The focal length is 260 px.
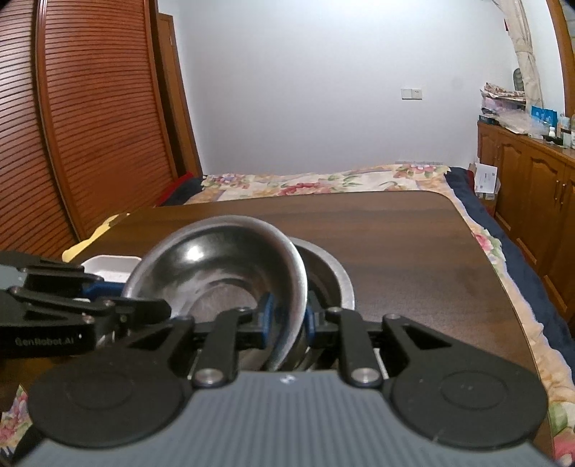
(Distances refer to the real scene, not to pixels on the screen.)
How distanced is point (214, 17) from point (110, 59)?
145.1 cm

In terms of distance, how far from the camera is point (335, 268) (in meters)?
0.168

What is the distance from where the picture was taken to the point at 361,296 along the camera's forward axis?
233 millimetres

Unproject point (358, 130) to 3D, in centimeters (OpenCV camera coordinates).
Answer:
(55.3, -85.4, 198.3)

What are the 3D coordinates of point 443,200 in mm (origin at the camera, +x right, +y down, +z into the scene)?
(244, -57, 370)

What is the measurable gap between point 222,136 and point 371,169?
1.503m

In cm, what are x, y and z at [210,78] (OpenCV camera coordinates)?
(-71.8, -142.8, 202.6)

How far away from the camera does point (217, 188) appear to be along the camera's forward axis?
144.6 cm

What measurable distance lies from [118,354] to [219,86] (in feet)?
8.157

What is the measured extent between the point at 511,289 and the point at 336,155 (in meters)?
1.835

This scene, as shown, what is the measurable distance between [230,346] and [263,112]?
230.3 cm

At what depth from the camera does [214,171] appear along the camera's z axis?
249.5 centimetres

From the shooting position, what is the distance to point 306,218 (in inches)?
15.22

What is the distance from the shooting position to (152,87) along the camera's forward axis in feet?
3.715

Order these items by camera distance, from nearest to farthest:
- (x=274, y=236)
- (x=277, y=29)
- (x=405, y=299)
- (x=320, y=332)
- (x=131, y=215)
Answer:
(x=320, y=332) < (x=274, y=236) < (x=405, y=299) < (x=131, y=215) < (x=277, y=29)

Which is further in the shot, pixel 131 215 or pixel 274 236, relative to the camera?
pixel 131 215

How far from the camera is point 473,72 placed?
56.59 inches

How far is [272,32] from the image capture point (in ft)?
5.605

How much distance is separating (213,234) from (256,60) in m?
2.249

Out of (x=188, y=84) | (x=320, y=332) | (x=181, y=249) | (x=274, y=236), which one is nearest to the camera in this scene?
(x=320, y=332)

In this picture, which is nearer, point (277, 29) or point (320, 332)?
point (320, 332)

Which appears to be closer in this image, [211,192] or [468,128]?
[211,192]

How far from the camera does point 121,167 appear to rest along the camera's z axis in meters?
1.015
